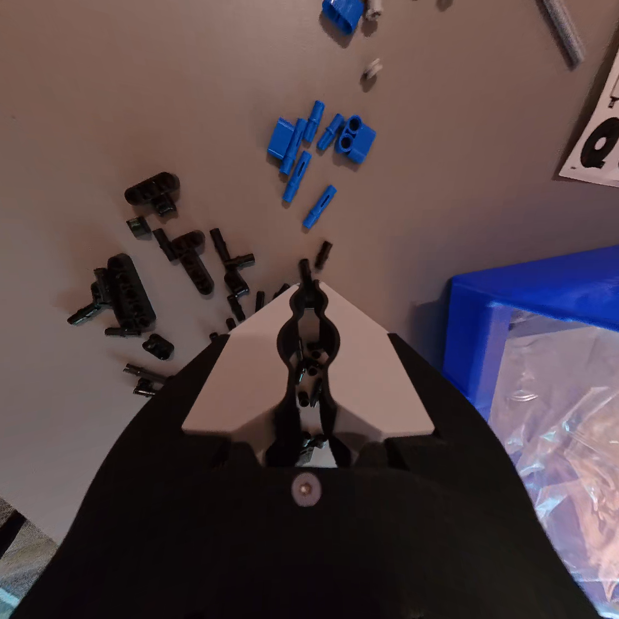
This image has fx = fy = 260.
Identify whichever of the plastic bag located at (553, 419) and the blue bin located at (536, 294) lies farther from the camera.
The plastic bag
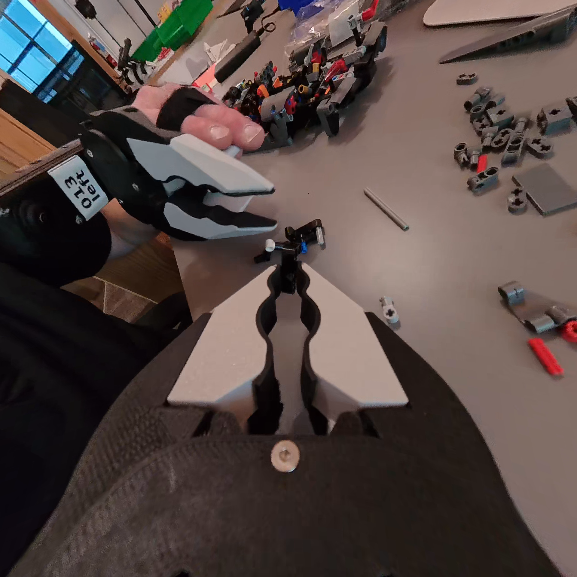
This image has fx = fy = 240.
Identify whichever of the red beam located at (545, 356) and the flat grey panel located at (543, 188) lies farther from the camera.
The flat grey panel
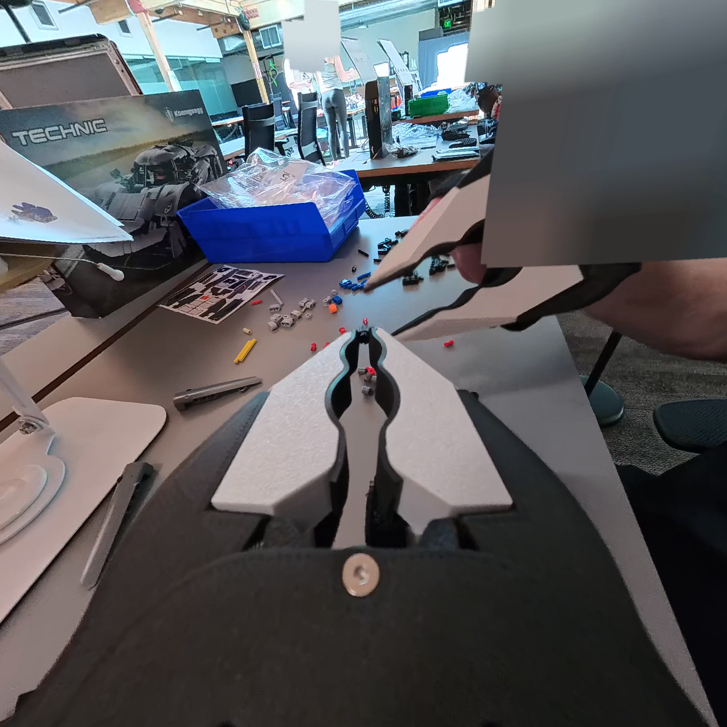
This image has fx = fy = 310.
Identify whichever of the yellow axle located at (244, 350) and the blue bin located at (271, 232) lies farther from the camera.
The blue bin
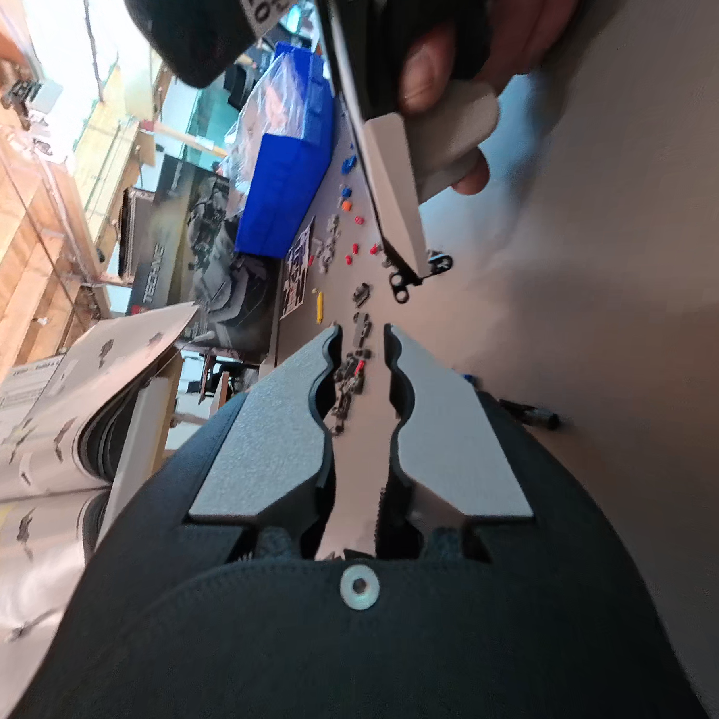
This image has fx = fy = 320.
Identify whichever of pixel (528, 267) and the blue bin located at (285, 176) lies farther from the camera.
The blue bin located at (285, 176)
